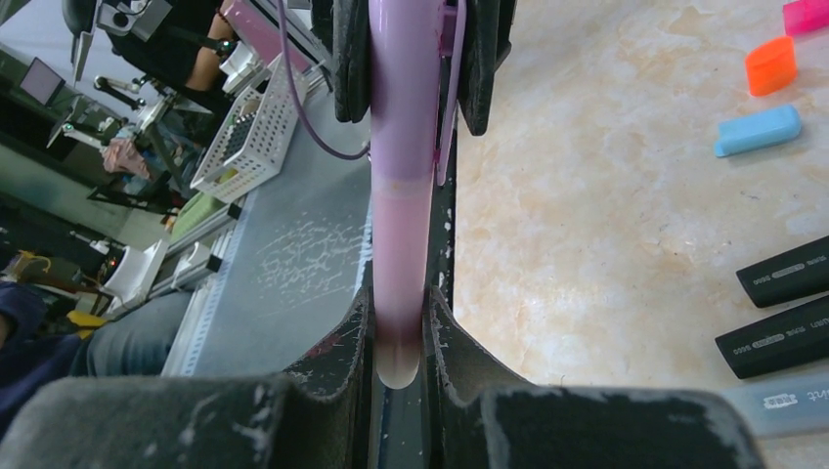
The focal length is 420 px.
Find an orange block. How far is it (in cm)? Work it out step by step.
Position in the image: (769, 61)
Edge pixels: (767, 42), (775, 90)
Size in the image = √((775 - 767)² + (90 - 42)²) = 49 px
Actual size ≈ 3.2 cm
Distance = focal length · actual size / size in the image = 420 · 3.2 / 49 = 27.4 cm
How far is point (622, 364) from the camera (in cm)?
26.7
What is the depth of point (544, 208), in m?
0.37
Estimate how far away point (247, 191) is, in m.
0.85
